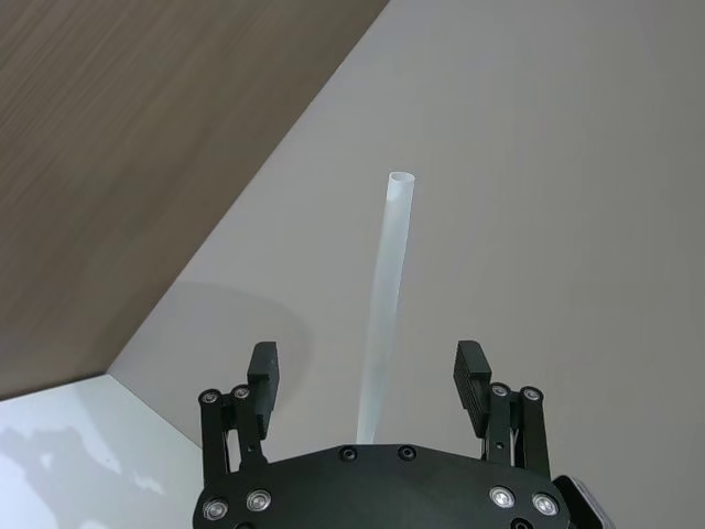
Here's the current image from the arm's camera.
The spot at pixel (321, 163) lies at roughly 0.703m from the camera.
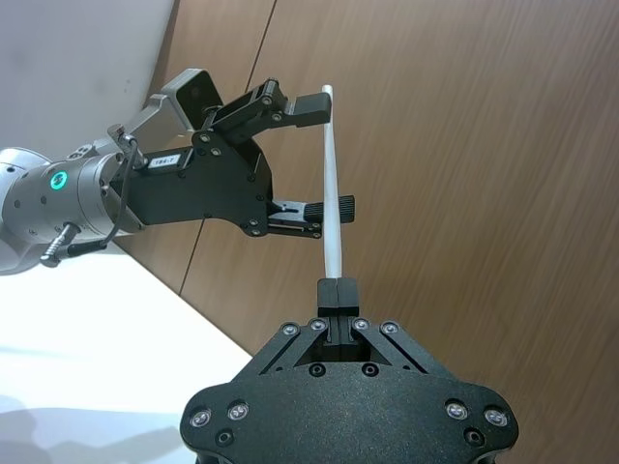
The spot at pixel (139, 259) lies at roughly 1.042m from the camera.
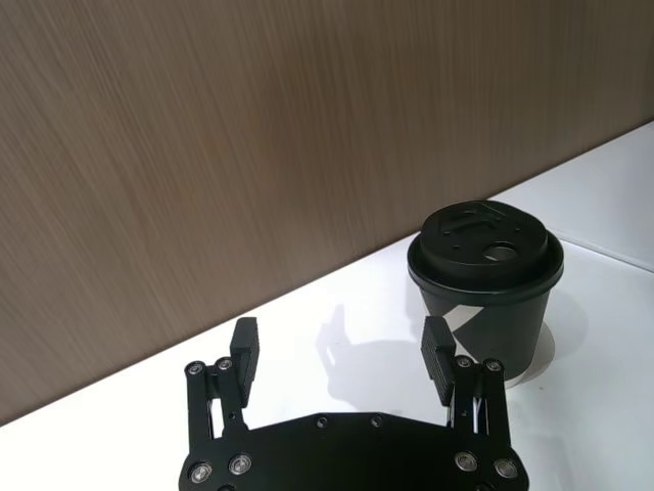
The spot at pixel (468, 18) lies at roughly 0.395m from the camera.
